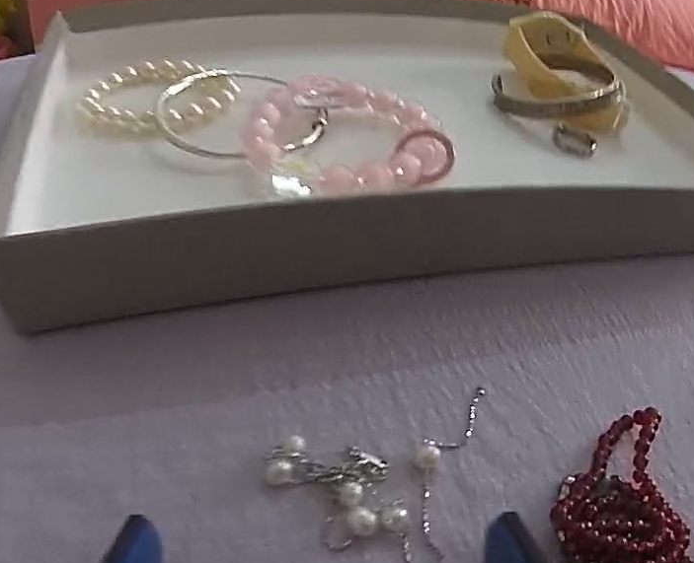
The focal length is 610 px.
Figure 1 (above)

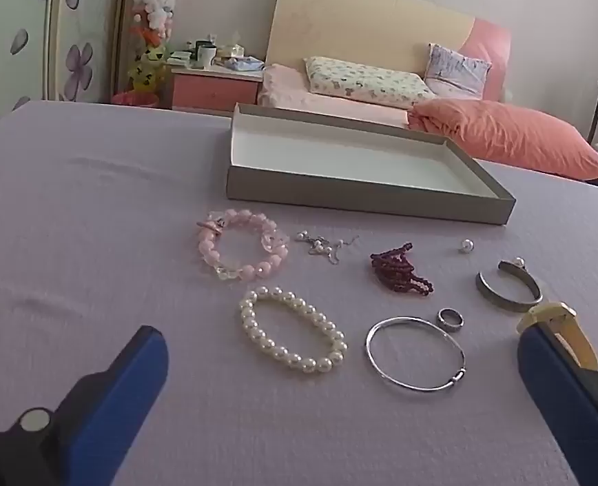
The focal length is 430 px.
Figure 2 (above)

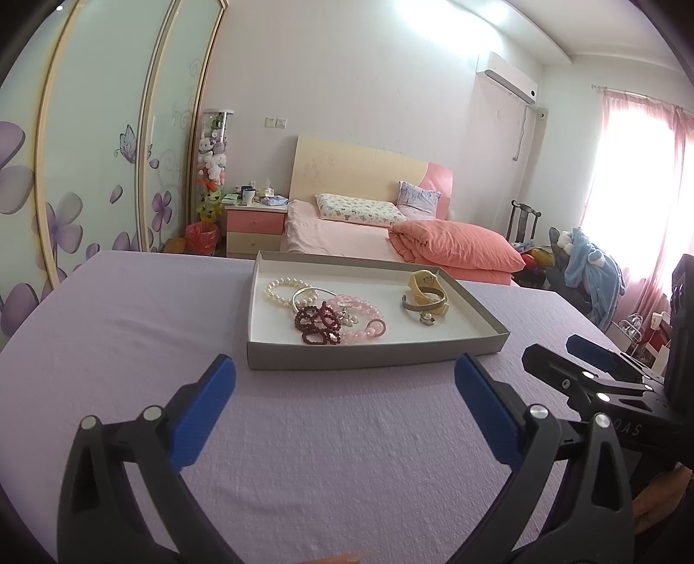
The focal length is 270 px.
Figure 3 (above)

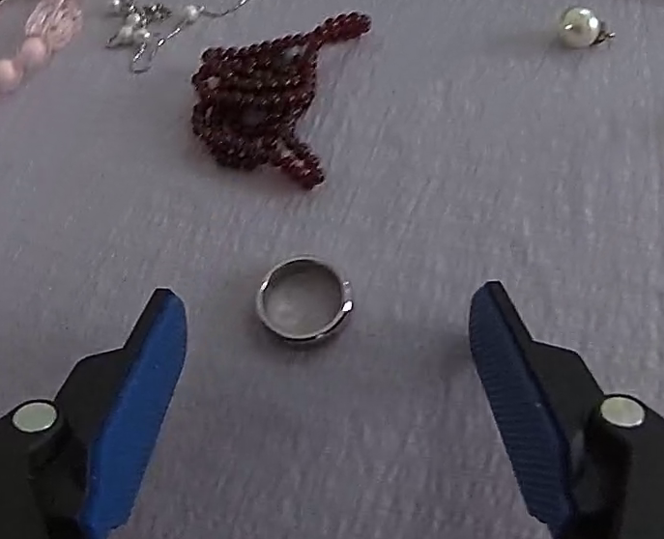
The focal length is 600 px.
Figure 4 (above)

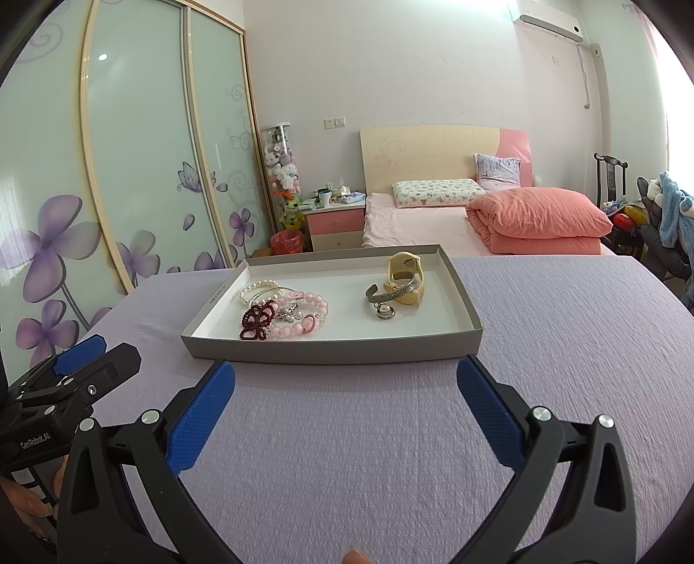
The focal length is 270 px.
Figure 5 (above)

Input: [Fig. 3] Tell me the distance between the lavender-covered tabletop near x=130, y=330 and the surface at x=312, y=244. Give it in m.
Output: The lavender-covered tabletop near x=130, y=330 and the surface at x=312, y=244 are 1.207 m apart.
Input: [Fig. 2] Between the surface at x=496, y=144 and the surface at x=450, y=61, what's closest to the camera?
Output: When the surface at x=496, y=144 and the surface at x=450, y=61 are compared by distance to the camera, the closer is the surface at x=496, y=144.
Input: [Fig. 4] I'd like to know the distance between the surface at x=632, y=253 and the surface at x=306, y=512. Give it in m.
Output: From the surface at x=632, y=253 to the surface at x=306, y=512 it is 0.095 m.
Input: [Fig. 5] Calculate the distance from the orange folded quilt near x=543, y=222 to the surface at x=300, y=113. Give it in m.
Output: The real-world distance between the orange folded quilt near x=543, y=222 and the surface at x=300, y=113 is approximately 1.966 m.
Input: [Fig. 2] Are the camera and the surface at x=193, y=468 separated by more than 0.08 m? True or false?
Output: true
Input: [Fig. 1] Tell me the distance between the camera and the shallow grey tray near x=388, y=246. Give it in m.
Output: The shallow grey tray near x=388, y=246 sits 0.175 m from the camera.
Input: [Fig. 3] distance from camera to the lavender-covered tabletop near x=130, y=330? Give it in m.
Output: From where the picture was taken, the lavender-covered tabletop near x=130, y=330 is about 0.225 m away.
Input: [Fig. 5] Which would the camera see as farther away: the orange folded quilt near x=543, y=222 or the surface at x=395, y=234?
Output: Of the orange folded quilt near x=543, y=222 and the surface at x=395, y=234, the camera is farther from the surface at x=395, y=234.
